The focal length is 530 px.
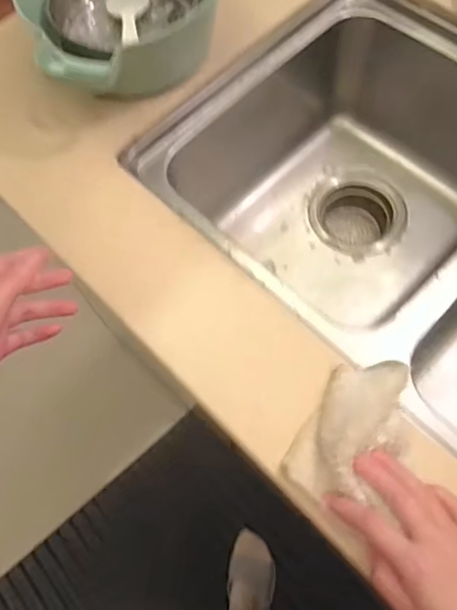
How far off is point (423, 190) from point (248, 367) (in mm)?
462

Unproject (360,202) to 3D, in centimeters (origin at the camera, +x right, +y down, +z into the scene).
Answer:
(22.1, -17.3, 87.9)

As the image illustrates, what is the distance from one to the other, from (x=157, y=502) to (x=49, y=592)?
32.2 cm

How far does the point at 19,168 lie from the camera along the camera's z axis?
1.886 feet

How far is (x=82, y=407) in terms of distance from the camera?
1.77m

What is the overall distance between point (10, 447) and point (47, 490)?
192 millimetres

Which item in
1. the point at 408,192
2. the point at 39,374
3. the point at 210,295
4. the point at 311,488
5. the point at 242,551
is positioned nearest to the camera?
the point at 311,488

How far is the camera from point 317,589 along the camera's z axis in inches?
48.00

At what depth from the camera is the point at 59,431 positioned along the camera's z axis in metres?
1.76

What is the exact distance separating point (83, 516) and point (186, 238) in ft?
3.55

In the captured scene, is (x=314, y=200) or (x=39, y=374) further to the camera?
(x=39, y=374)

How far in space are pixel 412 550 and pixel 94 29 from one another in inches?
25.32

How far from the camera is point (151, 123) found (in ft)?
1.99

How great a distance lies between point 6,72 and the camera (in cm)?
62.1

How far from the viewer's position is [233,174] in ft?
2.52

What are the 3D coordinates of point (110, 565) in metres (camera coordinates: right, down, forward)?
(-0.295, 0.648, 1.352)

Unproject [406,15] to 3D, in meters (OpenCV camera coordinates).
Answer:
(0.230, -0.375, 0.665)

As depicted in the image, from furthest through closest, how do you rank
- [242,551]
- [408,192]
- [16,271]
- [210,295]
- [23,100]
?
[242,551], [408,192], [23,100], [210,295], [16,271]

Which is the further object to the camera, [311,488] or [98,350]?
[98,350]

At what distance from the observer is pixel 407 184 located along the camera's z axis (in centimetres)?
79.1

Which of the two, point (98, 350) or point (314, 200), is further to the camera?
point (98, 350)

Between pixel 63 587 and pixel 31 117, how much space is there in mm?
1172

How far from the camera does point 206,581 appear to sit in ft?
4.33
